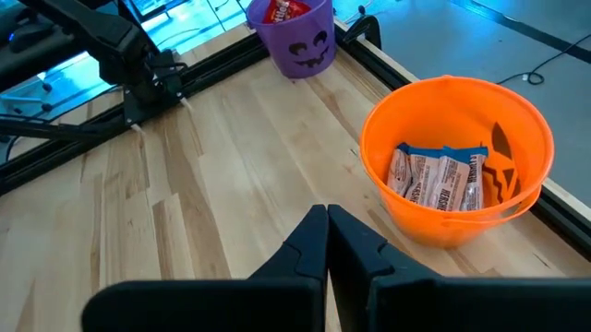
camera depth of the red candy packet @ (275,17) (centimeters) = 47.9
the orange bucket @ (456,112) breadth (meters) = 0.142
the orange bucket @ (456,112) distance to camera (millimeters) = 306
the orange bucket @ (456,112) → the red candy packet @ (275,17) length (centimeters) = 32.3
